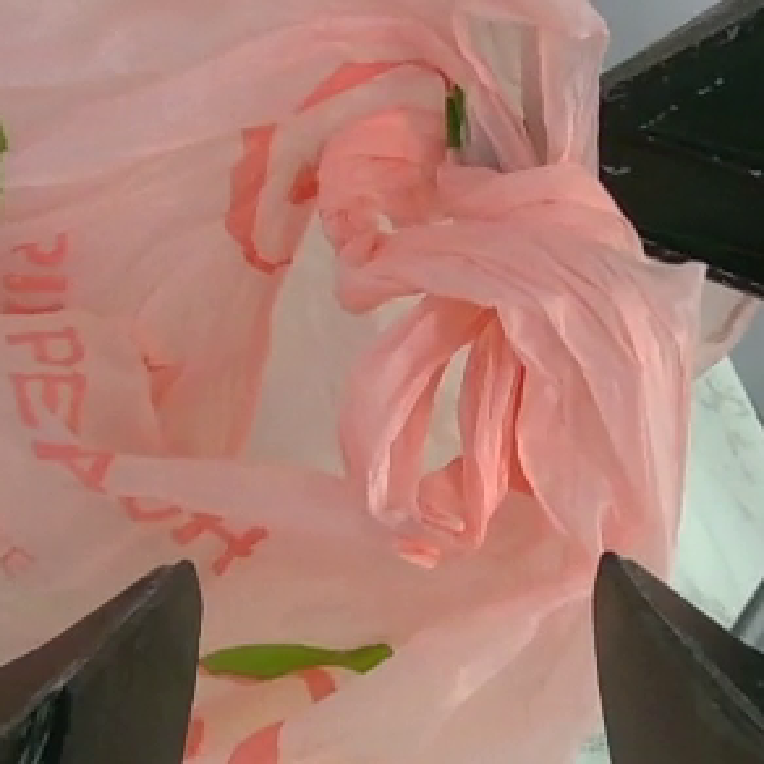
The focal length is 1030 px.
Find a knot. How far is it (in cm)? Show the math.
Position in the image: (467, 346)
Edge pixels: (380, 338), (694, 326)
Span in the image = sqrt((694 - 380)^2 + (338 - 326)^2) = 314 px
Real span ≈ 5.9 cm
Depth = focal length * real span / span in the image = 1030 * 5.9 / 314 = 19.4 cm
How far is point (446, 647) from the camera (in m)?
0.199
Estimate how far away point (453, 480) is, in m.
0.201
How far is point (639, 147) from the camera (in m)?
0.226
